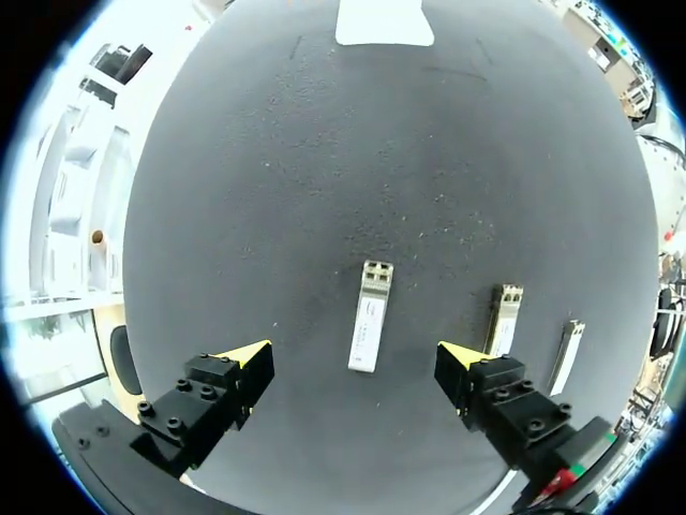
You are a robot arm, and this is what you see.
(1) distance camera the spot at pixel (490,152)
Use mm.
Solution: 106 mm
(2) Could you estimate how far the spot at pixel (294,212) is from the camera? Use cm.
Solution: 11.8 cm
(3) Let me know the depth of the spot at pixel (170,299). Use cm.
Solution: 12.7 cm
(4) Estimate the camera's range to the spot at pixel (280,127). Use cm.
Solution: 12.0 cm
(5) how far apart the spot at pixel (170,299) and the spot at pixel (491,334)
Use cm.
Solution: 21.4 cm
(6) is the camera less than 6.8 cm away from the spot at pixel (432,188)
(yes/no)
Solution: No
